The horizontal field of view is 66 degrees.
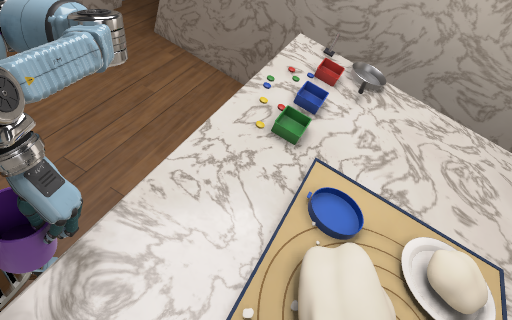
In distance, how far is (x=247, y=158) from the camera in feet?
4.056

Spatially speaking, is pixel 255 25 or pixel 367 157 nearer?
pixel 367 157

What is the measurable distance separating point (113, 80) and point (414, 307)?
207.4cm

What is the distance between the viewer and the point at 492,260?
1.307 metres

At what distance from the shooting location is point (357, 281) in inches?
35.79

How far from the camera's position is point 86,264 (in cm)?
84.1

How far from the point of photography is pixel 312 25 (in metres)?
2.429

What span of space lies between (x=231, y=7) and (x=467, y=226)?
1937 millimetres

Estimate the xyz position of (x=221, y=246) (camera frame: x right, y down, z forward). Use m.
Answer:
(-0.086, 0.216, 0.986)

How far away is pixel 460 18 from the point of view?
2.086 meters

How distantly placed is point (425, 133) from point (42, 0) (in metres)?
1.526

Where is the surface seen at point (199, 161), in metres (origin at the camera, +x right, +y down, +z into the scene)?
(-0.165, 0.004, 1.157)

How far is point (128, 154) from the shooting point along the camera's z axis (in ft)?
6.771

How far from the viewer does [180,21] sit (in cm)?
279.9

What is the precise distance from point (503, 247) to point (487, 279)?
221mm

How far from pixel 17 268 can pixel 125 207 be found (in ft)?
1.367

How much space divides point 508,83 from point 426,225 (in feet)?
4.433

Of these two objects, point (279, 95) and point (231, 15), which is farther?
point (231, 15)

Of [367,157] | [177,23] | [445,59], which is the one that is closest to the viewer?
[367,157]

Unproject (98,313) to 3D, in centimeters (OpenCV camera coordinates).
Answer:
(-31.2, 30.4, 78.4)

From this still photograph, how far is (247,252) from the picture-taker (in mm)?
1001

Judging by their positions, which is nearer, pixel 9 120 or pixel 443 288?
pixel 9 120

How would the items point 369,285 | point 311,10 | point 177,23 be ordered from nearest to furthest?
point 369,285 < point 311,10 < point 177,23
